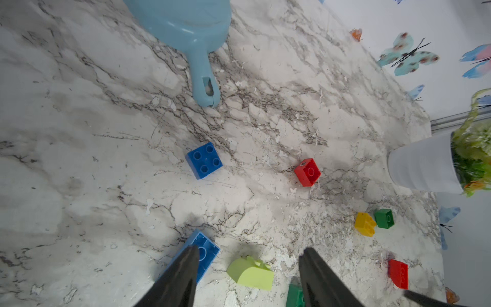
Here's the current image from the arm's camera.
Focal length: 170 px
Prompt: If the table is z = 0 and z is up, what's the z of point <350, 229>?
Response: 0.0 cm.

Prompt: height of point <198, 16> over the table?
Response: 2.6 cm.

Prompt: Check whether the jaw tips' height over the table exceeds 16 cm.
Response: No.

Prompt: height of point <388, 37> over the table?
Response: 4.9 cm.

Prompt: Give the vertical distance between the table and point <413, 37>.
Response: 8.3 cm.

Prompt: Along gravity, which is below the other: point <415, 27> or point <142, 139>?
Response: Point <142, 139>.

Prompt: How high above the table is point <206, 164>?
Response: 2.0 cm.

